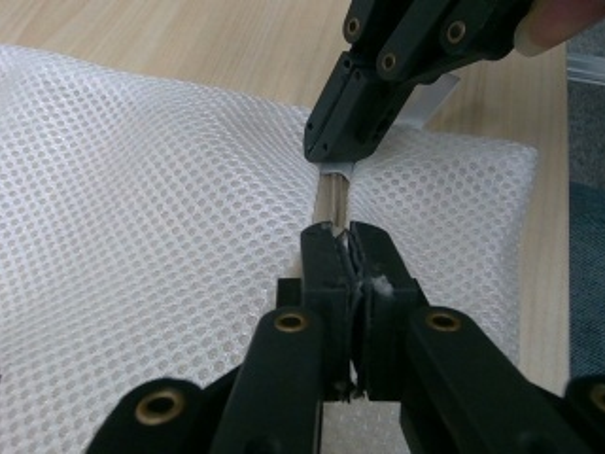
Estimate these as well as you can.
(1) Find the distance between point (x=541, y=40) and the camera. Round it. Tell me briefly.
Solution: Point (x=541, y=40) appears at a camera distance of 0.10 meters.
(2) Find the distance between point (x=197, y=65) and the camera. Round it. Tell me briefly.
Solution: Point (x=197, y=65) appears at a camera distance of 0.20 meters.
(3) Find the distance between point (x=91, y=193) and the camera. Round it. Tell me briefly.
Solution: Point (x=91, y=193) appears at a camera distance of 0.16 meters.
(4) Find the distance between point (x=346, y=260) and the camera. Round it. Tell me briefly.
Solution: Point (x=346, y=260) appears at a camera distance of 0.08 meters.
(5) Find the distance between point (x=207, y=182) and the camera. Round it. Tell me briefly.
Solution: Point (x=207, y=182) appears at a camera distance of 0.16 meters.
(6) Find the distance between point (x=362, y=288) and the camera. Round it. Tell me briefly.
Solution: Point (x=362, y=288) appears at a camera distance of 0.08 meters.
